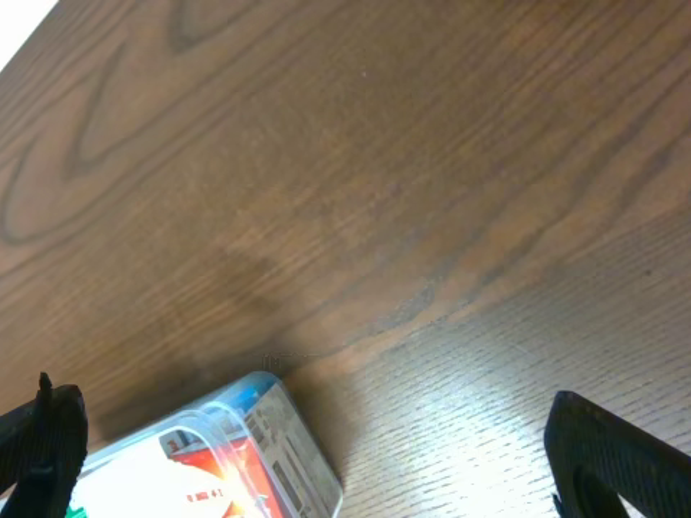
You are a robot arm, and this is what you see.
the surface at <208, 140> camera depth (centimeters)	32
the surface at <94, 320> distance to camera (centimeters)	37
farther from lens, the surface at <30, 74> or the surface at <222, 478>	surface at <30, 74>
depth reading for the surface at <570, 371> (centimeters)	27
estimated depth of the surface at <89, 58> (centimeters)	33
the surface at <68, 238> depth (centimeters)	37
